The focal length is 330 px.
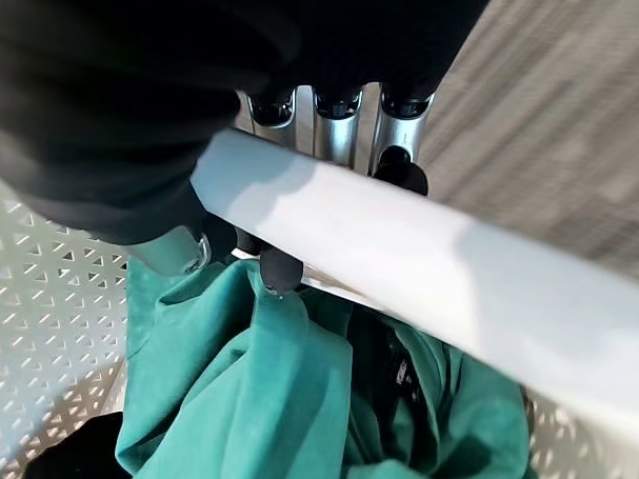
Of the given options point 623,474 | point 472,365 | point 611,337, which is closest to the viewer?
point 611,337

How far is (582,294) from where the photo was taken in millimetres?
68

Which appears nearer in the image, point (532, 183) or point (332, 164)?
point (332, 164)

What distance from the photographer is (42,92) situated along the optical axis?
0.152 feet

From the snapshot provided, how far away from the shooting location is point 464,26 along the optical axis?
0.075 meters

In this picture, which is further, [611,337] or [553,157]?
[553,157]

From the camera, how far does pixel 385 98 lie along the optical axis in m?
0.103

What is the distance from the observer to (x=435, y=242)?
0.247 feet

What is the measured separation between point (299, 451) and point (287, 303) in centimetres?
4.9

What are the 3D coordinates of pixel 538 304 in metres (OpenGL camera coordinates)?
(0.044, -0.013, -0.068)

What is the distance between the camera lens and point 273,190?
3.43 inches

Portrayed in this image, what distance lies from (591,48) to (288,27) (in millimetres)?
875

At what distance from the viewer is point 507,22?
83.2 centimetres

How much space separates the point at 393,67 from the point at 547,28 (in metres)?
0.909

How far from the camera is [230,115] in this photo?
65mm

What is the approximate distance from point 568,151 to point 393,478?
0.750 m

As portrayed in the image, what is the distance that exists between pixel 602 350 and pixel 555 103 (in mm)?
816

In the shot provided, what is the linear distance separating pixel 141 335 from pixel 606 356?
159 mm

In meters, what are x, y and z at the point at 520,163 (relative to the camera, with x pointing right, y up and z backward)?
(0.416, 0.156, -0.726)

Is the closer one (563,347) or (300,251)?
(563,347)

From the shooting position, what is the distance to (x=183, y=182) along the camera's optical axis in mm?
73

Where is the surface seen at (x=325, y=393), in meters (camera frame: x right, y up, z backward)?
(0.002, -0.053, -0.112)

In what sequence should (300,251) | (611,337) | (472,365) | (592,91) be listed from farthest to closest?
(592,91), (472,365), (300,251), (611,337)
